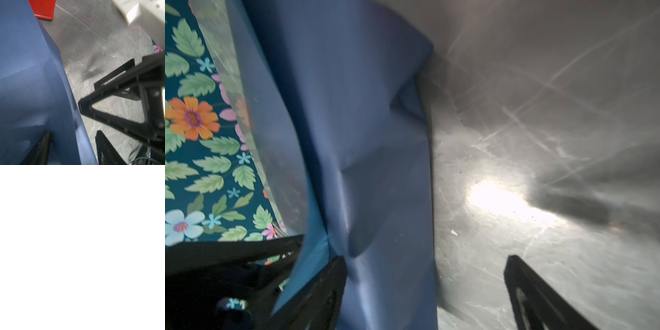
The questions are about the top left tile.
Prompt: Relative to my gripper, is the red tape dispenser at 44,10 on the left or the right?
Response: Left for the red tape dispenser at 44,10.

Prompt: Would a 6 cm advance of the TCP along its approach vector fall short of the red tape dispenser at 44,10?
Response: yes

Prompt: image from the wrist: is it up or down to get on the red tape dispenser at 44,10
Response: Go up to aim at the red tape dispenser at 44,10.

